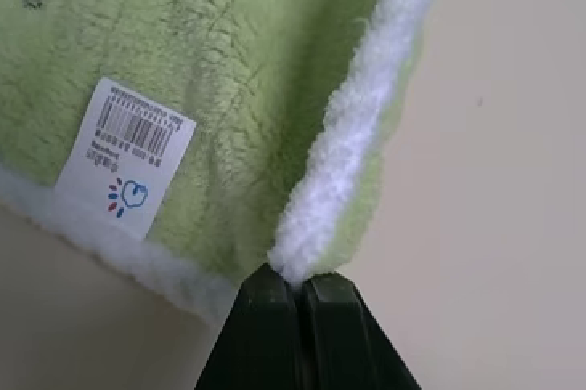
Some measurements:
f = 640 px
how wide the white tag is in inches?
1.0 inches.
